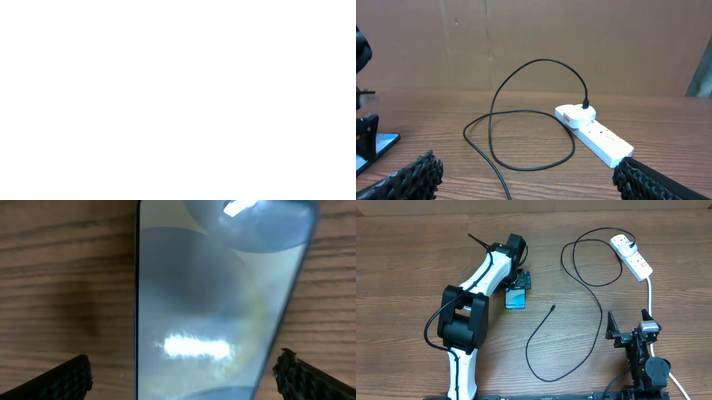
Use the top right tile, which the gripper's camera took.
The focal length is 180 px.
[request] How far away from the viewer does the point at 579,148 sit? A rough figure will do.
[reply] roughly 0.38 metres
[request] How far away from the viewer does the brown cardboard wall at 534,39 sit? A rough figure will do.
[reply] roughly 0.56 metres
[request] How far away from the viewer does the point at 368,19 sit? A rough figure will do.
[reply] roughly 0.57 metres
[request] How far away from the viewer does the point at 683,105 sit? A rough figure will do.
[reply] roughly 0.55 metres
[request] How far away from the viewer does the point at 710,123 sit? A rough figure will do.
[reply] roughly 0.46 metres
[request] How far away from the viewer does the point at 645,71 sit? A rough figure will do.
[reply] roughly 0.58 metres
